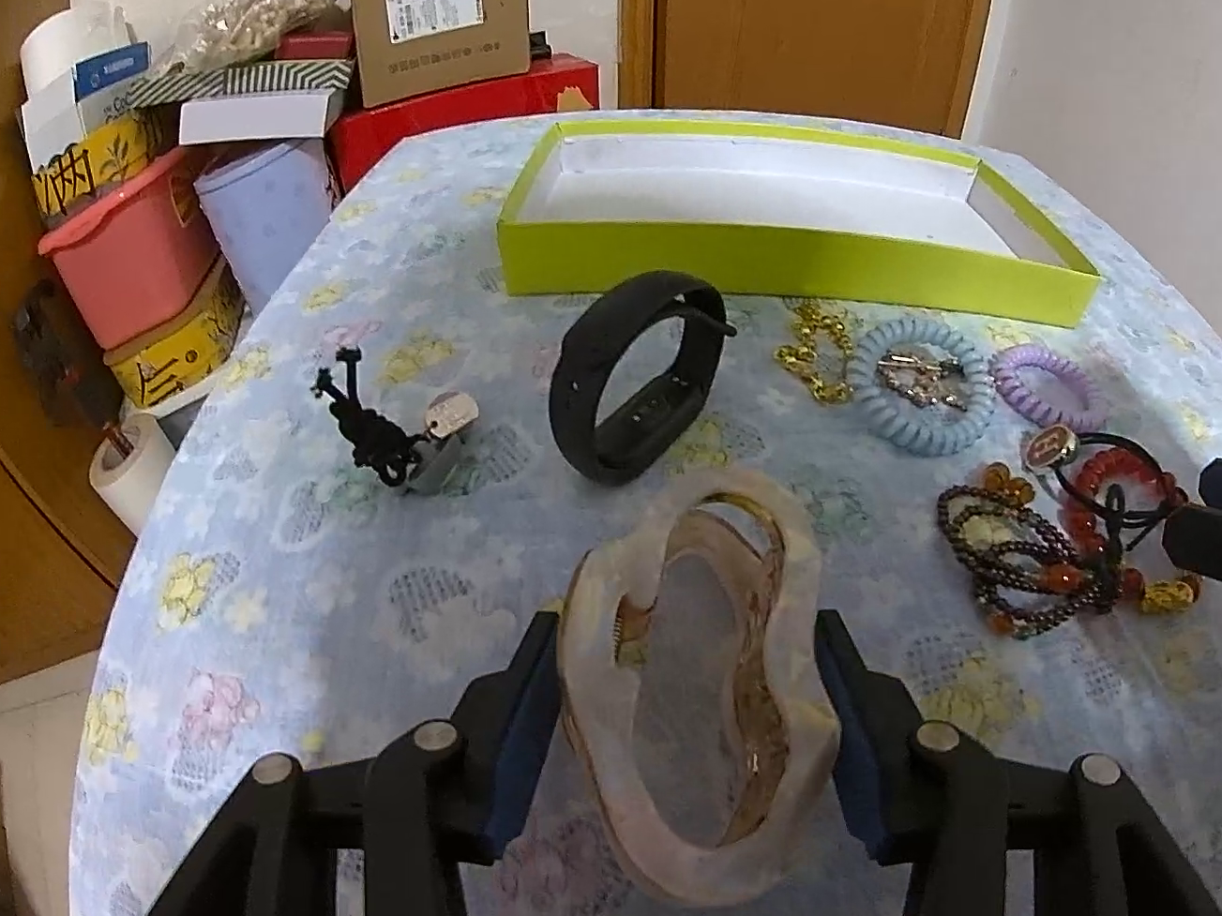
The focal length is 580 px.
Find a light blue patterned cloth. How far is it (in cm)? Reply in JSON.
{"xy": [297, 607], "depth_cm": 13.0}
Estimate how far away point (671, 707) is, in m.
0.12
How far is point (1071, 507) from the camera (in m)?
0.16
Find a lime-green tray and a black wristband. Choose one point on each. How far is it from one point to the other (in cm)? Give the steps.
Lime-green tray: at (1048, 280), depth ≈ 21.7 cm
Black wristband: at (615, 450), depth ≈ 15.9 cm
Gap across the image ≈ 20.4 cm
Depth gap = 21.7 − 15.9 = 5.8 cm
Distance = √(gap across the image² + depth gap²) = √(20.4² + 5.8²) = 21.2 cm
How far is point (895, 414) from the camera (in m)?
0.18
